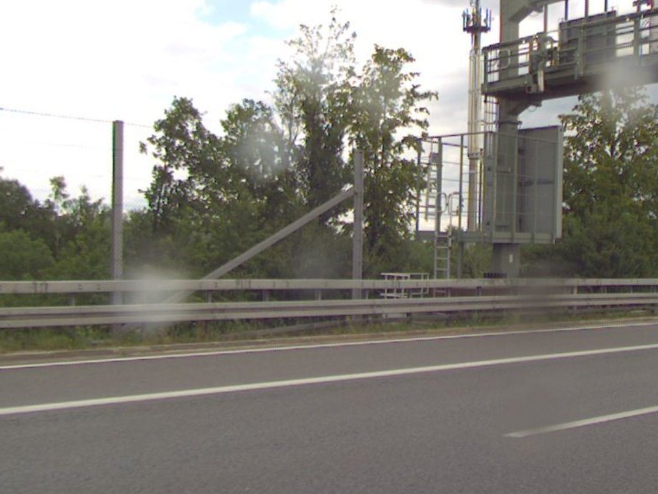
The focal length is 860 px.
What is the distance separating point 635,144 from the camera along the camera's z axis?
5069 cm

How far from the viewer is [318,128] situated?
47589 millimetres

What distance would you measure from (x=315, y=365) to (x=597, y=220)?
34812mm

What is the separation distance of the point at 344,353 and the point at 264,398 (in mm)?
4856

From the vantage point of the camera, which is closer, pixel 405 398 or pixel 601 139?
pixel 405 398

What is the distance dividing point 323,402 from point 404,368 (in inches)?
121

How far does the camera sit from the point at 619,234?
4365cm

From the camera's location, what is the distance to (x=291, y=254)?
1237 inches

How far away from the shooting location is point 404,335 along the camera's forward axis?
18.0 m

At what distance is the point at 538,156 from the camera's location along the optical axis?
893 inches

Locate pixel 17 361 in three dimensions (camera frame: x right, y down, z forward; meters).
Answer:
(-4.63, 1.64, 12.92)

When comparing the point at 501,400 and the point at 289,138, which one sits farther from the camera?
the point at 289,138

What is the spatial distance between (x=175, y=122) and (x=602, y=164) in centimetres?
2548

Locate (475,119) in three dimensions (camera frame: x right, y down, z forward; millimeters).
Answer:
(4076, -3384, 23668)

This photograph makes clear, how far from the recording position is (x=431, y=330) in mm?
18844

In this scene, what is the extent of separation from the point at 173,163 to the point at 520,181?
52.4ft

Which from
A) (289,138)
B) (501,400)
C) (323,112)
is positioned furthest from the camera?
(323,112)

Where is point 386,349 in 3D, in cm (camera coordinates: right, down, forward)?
(99, 168, 1468)

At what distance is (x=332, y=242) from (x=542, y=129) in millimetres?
10467

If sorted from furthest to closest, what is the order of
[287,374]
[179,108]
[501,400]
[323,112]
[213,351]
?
1. [323,112]
2. [179,108]
3. [213,351]
4. [287,374]
5. [501,400]

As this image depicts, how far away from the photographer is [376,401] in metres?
9.24

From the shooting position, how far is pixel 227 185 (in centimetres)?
4011
